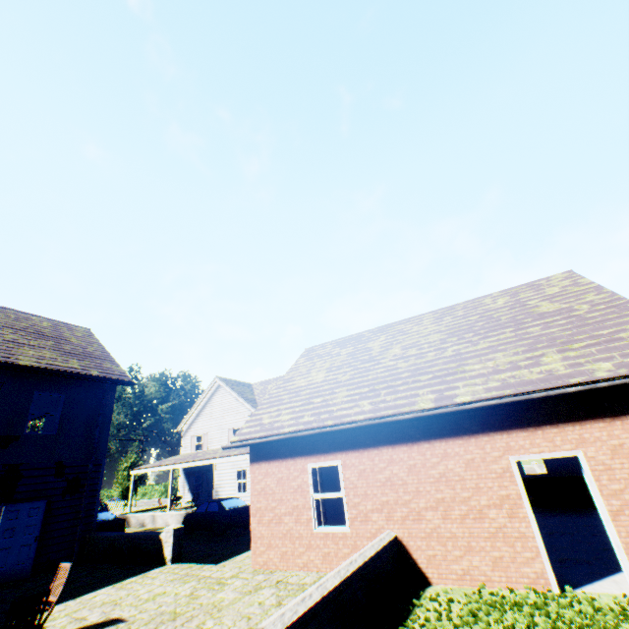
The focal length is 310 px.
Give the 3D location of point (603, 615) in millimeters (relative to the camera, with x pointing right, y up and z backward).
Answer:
(4256, -4430, -4625)

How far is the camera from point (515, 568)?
5984 mm

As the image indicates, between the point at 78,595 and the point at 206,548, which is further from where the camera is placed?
the point at 206,548

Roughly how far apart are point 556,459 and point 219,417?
26.5m

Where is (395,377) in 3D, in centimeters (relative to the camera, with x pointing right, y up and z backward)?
(242, -189, -940)

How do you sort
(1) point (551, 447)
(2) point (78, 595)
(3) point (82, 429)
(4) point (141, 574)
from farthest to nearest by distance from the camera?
(3) point (82, 429), (4) point (141, 574), (2) point (78, 595), (1) point (551, 447)

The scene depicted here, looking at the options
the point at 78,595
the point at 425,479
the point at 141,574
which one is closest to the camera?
the point at 425,479

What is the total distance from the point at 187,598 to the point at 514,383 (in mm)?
8703

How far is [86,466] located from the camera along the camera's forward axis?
13.1 metres

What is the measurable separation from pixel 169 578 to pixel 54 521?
6.53 meters

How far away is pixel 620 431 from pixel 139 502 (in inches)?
3172

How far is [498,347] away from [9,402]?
16.7 meters

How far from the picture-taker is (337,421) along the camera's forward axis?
27.9 feet

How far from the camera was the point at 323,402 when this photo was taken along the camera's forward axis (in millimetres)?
9844

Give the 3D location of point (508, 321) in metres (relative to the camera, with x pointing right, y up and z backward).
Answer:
(6.00, -0.23, -9.73)

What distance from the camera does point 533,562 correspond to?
5.89 m

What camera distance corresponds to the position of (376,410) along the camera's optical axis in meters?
8.20

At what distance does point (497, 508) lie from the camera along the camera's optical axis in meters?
6.39

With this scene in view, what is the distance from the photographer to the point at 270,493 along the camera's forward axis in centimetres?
904

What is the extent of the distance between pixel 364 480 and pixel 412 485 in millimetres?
1190

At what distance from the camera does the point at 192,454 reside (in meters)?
28.9
